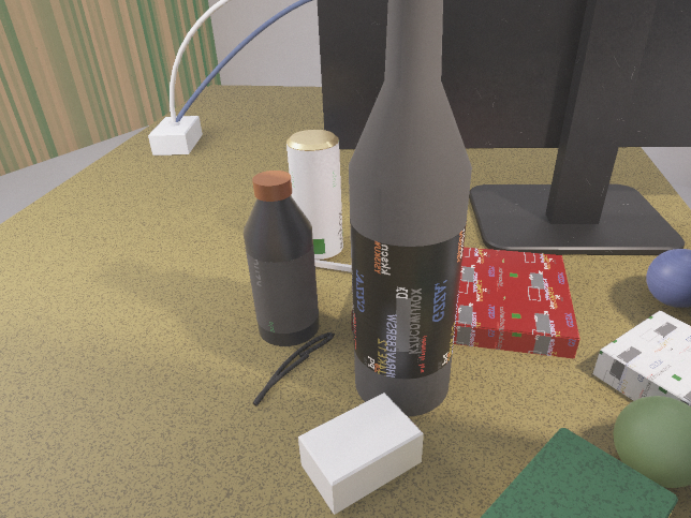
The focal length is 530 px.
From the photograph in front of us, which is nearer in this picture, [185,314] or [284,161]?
[185,314]

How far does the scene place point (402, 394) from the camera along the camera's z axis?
1.255 feet

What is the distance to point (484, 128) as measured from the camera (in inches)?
23.26

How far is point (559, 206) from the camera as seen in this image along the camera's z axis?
1.992 ft

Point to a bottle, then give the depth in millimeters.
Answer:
(409, 202), 300 millimeters

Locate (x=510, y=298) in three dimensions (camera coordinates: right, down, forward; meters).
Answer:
(0.150, 0.036, 0.480)

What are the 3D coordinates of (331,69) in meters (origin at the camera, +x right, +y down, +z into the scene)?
(-0.016, -0.203, 0.567)

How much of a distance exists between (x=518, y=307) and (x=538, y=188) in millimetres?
292

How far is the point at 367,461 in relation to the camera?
0.326 meters

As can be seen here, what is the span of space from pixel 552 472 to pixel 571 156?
14.93 inches

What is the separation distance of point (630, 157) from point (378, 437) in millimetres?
685

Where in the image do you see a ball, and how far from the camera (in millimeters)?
[679, 277], 466 millimeters

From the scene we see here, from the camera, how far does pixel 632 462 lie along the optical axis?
1.071 feet

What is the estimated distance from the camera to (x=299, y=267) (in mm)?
430

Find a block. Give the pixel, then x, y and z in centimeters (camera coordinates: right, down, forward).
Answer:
(359, 452), at (0.9, 12.3, 33.2)

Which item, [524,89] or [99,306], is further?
[524,89]

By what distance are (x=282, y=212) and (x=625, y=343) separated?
290 mm

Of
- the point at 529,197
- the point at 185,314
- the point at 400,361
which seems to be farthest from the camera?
the point at 529,197

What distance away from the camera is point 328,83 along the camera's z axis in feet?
1.886

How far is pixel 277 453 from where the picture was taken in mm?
372
